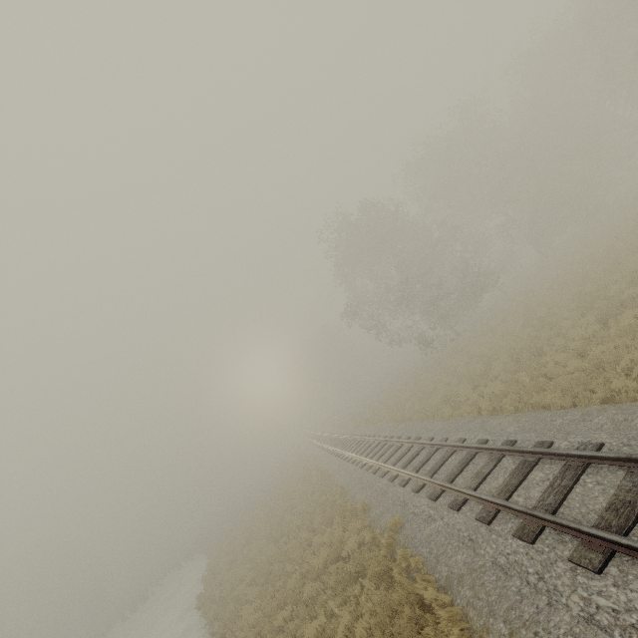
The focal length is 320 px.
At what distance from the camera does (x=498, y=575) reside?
5664 mm

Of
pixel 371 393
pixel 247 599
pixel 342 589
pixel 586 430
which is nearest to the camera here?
pixel 586 430

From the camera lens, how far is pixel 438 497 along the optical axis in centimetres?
895

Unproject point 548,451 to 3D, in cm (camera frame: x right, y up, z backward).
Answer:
(494, -284, -686)

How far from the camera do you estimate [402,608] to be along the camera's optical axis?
6750 millimetres

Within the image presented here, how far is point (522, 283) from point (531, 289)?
6182 mm

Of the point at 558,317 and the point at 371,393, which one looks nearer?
the point at 558,317

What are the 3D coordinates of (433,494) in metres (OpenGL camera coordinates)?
(3.29, -5.08, -9.20)

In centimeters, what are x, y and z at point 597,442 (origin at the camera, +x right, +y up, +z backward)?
(561, -248, -642)

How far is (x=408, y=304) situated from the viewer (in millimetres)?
28172

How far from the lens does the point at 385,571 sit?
847 centimetres

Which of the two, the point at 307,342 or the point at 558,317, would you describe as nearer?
the point at 558,317

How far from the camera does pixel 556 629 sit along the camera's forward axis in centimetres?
432

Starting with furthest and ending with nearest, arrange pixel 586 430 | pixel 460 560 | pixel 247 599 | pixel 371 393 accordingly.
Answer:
pixel 371 393 > pixel 247 599 > pixel 586 430 > pixel 460 560

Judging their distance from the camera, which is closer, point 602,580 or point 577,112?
point 602,580
